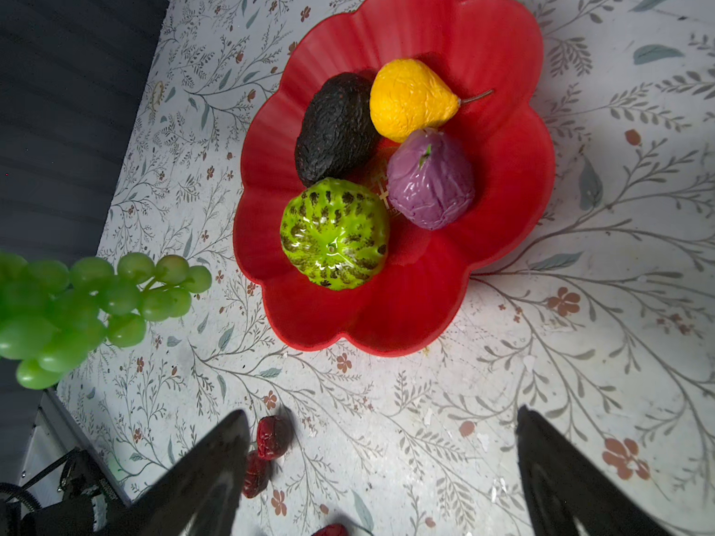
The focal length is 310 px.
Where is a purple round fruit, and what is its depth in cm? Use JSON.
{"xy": [430, 169], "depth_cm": 17.0}
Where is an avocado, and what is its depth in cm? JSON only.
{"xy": [337, 140], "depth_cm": 23.2}
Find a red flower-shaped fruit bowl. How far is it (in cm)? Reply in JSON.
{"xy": [474, 37], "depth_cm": 20.1}
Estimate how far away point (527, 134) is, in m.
0.167
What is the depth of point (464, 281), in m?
0.163
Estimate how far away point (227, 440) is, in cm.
7.9
